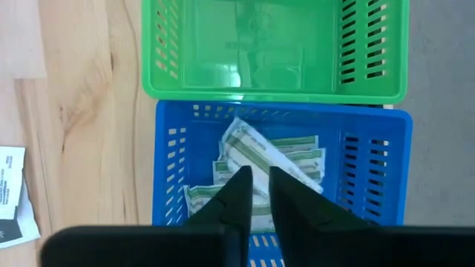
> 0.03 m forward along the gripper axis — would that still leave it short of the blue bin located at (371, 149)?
Yes
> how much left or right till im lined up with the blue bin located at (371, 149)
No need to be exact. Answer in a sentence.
Compared with the fingertips, the blue bin located at (371, 149) sits off to the side by 0.08 m to the right.
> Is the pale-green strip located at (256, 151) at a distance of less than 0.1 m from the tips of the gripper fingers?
Yes
